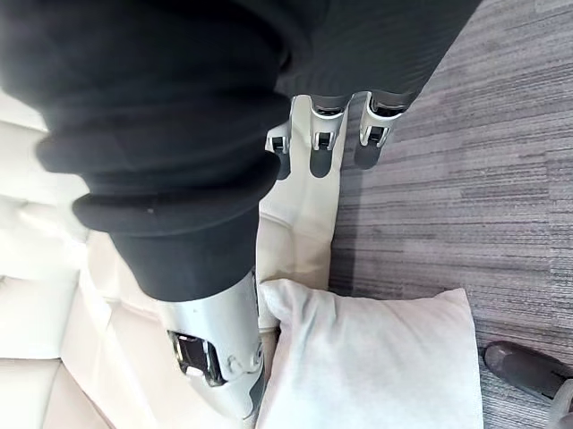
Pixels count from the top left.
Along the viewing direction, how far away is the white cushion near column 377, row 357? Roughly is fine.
416 mm
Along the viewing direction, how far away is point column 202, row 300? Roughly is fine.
71 mm
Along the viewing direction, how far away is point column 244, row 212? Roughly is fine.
68 mm
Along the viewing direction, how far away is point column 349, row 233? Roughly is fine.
686 mm
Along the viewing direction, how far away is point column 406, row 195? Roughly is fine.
633 mm
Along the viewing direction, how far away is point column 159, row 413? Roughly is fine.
396 mm
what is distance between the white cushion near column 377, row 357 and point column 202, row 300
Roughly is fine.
426 mm
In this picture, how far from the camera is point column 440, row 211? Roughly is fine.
583 mm
